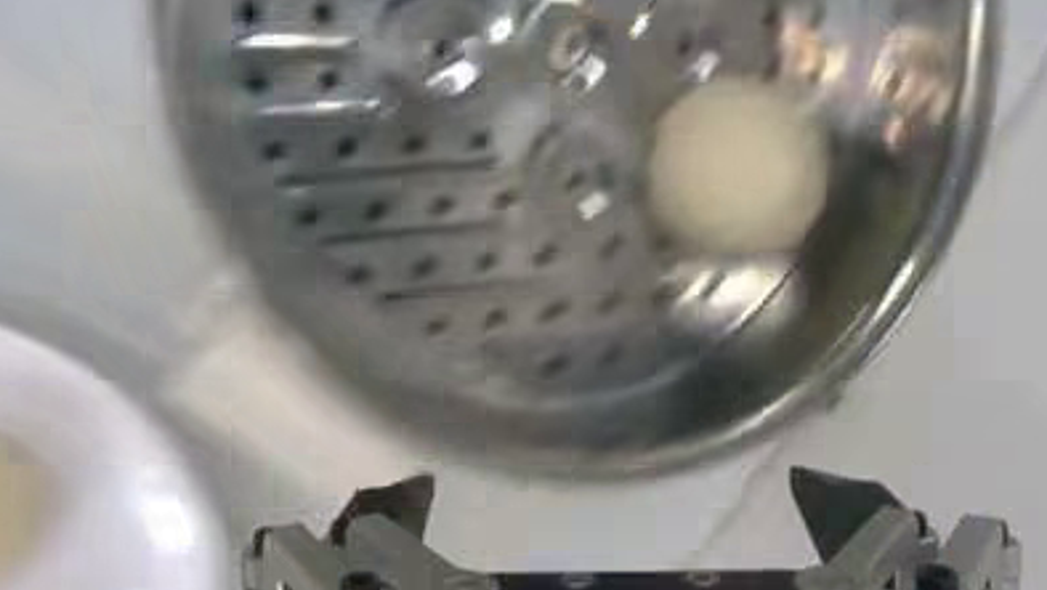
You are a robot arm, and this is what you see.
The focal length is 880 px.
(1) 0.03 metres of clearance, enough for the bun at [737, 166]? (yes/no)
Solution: no
